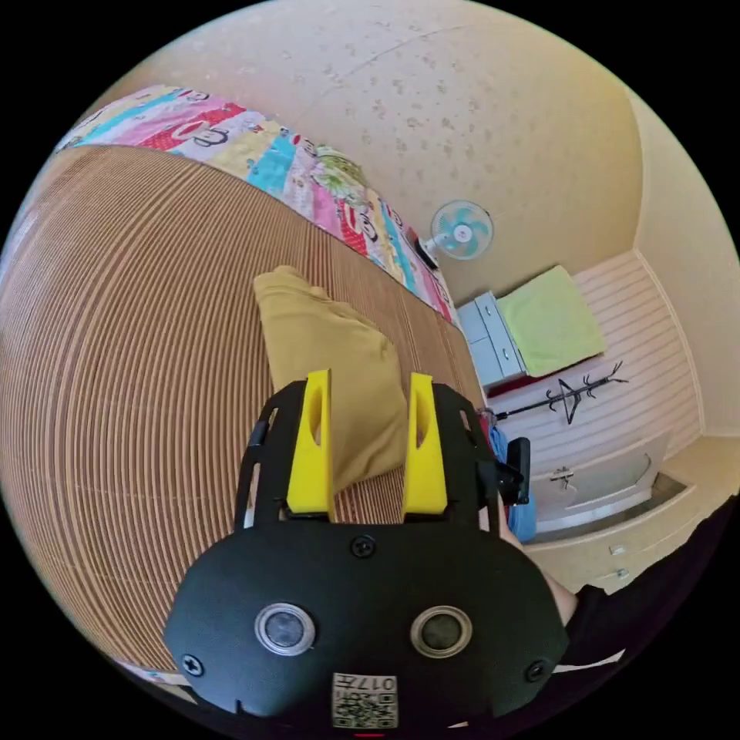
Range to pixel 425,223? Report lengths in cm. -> Its depth is about 121.2 centimetres.
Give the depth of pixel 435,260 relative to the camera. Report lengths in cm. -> The depth is 120.8 centimetres.
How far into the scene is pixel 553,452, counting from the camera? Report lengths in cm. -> 158.4 centimetres.
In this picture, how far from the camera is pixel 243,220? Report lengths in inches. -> It's roughly 11.6 inches from the lens.
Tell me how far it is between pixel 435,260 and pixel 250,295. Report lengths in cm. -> roughly 124.3 centimetres
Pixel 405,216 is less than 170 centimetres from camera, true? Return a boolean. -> true
